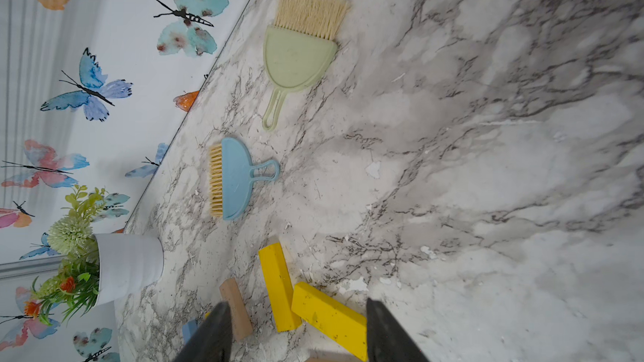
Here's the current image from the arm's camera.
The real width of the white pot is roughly 115 millimeters.
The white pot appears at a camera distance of 484 millimeters.
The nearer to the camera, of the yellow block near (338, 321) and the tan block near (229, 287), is the yellow block.
